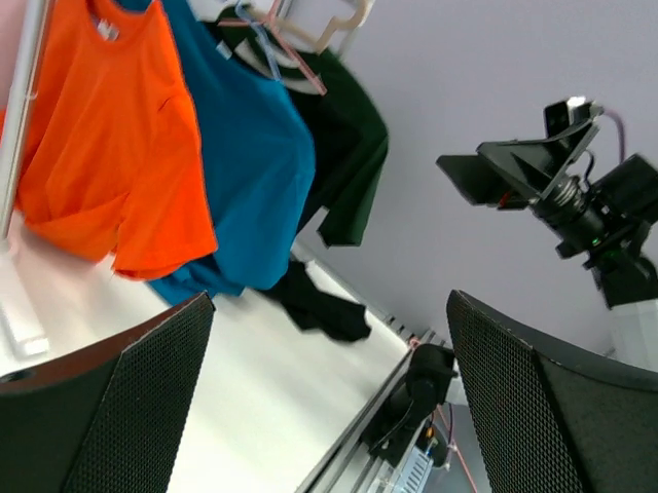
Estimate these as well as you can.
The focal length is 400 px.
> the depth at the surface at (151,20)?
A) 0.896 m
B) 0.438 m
B
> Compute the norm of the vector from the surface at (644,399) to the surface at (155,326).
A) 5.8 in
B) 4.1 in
B
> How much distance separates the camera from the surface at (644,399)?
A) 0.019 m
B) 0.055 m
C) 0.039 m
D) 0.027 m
B
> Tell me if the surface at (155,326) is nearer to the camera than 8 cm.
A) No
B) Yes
A
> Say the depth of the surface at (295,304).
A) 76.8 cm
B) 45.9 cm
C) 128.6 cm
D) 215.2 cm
A
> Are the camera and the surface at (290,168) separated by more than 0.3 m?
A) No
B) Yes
B
